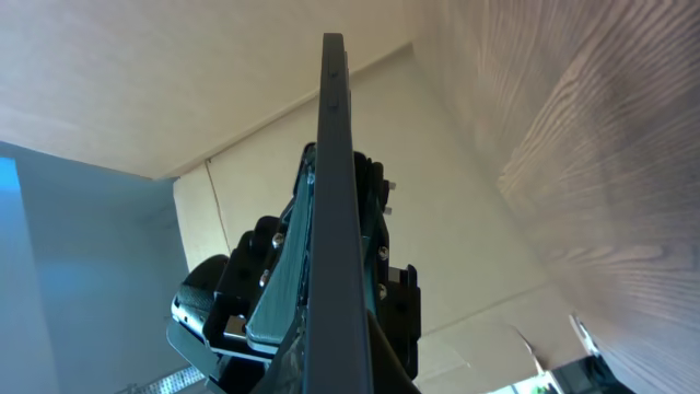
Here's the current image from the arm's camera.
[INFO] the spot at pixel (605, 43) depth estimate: 23.6cm.
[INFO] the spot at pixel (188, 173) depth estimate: 99.3cm.
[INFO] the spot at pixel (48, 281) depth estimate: 181.4cm.
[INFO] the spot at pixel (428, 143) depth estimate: 84.0cm.
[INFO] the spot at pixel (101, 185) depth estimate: 209.0cm.
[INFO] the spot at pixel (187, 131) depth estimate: 81.1cm.
